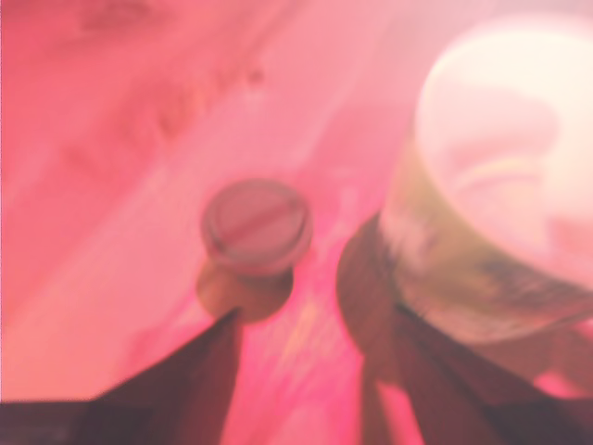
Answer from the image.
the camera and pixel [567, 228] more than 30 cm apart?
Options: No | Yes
No
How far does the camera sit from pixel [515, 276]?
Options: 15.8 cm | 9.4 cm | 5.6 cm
9.4 cm
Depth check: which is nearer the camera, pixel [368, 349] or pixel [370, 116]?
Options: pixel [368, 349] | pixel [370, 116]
pixel [368, 349]
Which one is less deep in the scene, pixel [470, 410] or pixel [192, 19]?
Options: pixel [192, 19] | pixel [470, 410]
pixel [470, 410]
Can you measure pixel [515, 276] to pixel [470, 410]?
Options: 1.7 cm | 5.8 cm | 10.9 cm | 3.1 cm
3.1 cm
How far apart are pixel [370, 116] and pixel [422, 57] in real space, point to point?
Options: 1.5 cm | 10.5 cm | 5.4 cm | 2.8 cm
5.4 cm
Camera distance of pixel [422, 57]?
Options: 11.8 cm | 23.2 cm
23.2 cm
